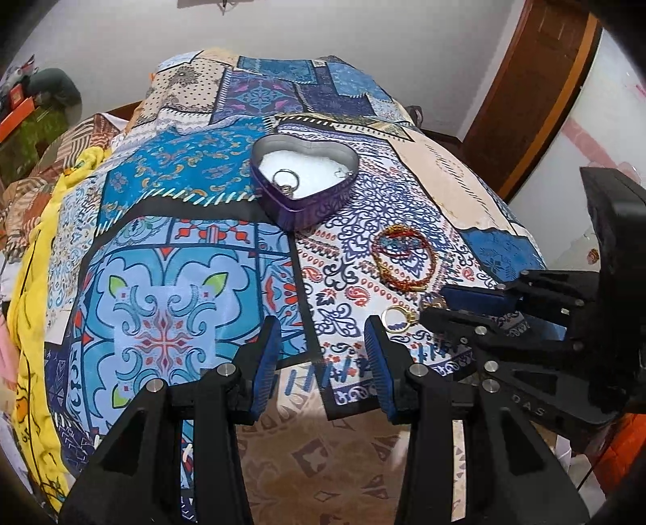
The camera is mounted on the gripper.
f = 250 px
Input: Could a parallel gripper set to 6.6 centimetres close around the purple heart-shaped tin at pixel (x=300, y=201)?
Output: no
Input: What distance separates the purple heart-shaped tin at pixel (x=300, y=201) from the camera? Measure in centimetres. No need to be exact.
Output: About 18 centimetres.
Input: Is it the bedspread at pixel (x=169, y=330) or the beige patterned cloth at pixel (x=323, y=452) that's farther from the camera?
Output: The bedspread is further away.
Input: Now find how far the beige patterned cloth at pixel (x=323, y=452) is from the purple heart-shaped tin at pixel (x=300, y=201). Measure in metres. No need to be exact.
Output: My estimate is 0.16 metres.
